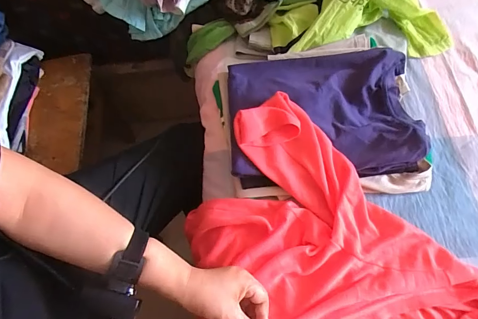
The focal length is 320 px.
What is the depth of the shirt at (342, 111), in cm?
55.3
